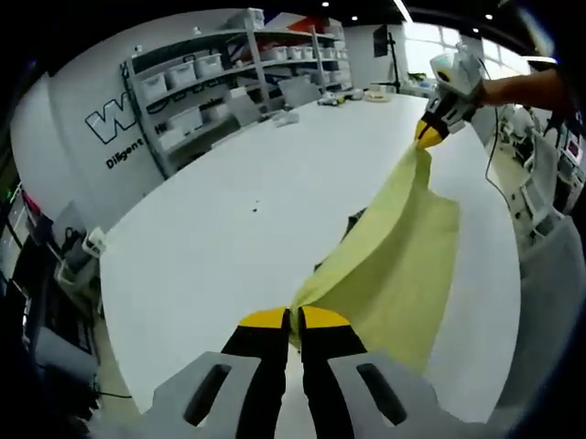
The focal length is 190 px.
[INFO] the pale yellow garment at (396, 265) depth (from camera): 256 mm
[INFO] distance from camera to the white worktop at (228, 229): 400 mm
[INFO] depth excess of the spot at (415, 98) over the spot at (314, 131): 498 mm
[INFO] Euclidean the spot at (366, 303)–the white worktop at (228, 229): 308 mm
